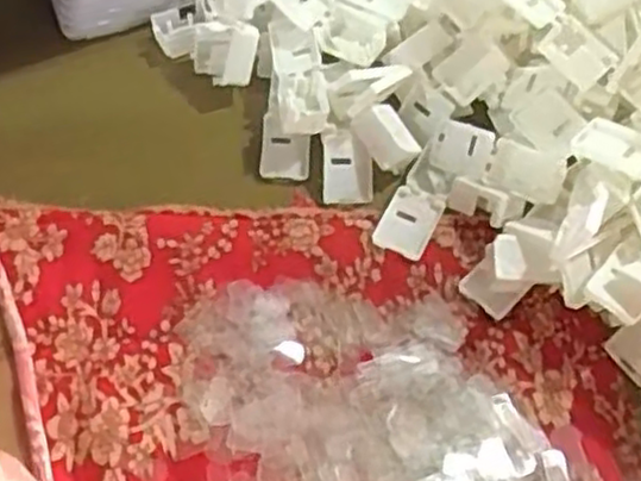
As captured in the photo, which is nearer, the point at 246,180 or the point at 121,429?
the point at 121,429

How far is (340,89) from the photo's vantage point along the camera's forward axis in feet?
1.097

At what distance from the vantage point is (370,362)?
11.24 inches

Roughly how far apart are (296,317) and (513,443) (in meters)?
0.083

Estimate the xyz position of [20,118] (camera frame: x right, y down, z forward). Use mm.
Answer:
(-124, -50, 339)

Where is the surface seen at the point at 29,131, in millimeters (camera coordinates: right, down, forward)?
(-119, -45, 335)

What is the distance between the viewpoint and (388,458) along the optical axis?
0.267m

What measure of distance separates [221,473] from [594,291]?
134 mm

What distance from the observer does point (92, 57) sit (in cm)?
35.9

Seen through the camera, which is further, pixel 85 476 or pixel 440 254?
pixel 440 254

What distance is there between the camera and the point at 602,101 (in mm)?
306

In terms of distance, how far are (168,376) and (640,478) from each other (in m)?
0.159

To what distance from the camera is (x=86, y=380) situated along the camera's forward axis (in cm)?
27.3

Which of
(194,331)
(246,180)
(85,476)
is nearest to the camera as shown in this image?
(85,476)

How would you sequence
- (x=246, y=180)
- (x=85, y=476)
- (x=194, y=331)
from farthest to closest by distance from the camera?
(x=246, y=180) > (x=194, y=331) > (x=85, y=476)

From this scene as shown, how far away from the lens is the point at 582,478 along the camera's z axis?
26.9 centimetres

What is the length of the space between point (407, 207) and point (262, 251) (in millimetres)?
59

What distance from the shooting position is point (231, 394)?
275 millimetres

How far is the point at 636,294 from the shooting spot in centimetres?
27.5

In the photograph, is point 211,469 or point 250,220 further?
point 250,220

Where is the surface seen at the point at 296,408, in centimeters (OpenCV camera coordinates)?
(-0.8, 5.5, 27.3)

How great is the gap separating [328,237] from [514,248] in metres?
0.067

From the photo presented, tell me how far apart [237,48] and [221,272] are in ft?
0.319
